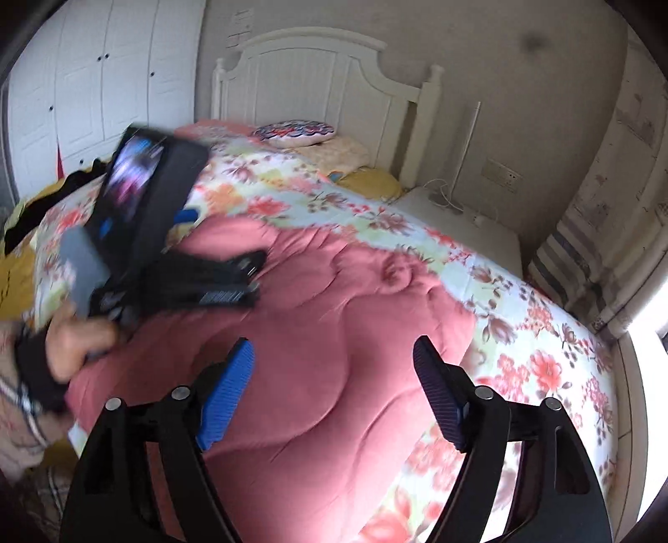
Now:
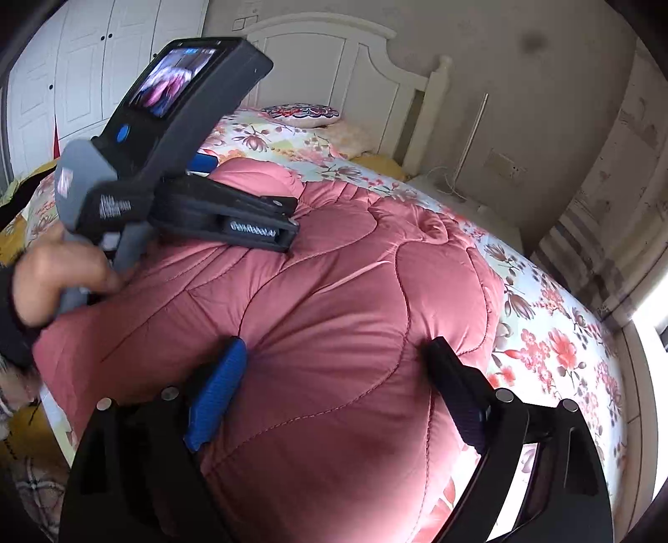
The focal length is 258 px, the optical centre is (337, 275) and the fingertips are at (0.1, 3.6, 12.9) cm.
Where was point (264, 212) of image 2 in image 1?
[228, 280]
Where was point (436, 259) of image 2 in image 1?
[385, 311]
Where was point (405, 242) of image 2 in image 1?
[355, 297]
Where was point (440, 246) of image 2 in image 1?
[393, 296]
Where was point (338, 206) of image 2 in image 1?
[303, 258]
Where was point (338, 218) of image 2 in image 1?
[299, 274]
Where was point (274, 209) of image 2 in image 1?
[239, 272]
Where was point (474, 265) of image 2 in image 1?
[432, 307]
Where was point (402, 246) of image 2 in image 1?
[351, 302]
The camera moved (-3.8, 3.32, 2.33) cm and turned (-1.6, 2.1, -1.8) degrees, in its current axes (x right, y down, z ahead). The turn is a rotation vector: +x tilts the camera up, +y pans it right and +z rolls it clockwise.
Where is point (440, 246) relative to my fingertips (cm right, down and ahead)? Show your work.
In image 1: (393, 296)
Lens distortion: too large to triangulate
Depth by eye ≈ 16.7 cm
Right of the camera ≈ 7.1 cm
Down from the camera ≈ -2.0 cm
Offset = (right, down, depth) − fingertips = (7.1, -2.0, 16.7) − (0.1, 3.6, 12.9) = (7.0, -5.6, 3.8) cm
Would the fingertips close on that exact spot? no
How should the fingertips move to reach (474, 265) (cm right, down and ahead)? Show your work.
In image 1: (432, 307)
Lens distortion: too large to triangulate
Depth by eye ≈ 16.8 cm
Right of the camera ≈ 9.9 cm
Down from the camera ≈ -0.7 cm
Offset = (right, down, depth) − fingertips = (9.9, -0.7, 16.8) − (0.1, 3.6, 12.9) = (9.8, -4.3, 3.9) cm
Would the fingertips close on that exact spot? no
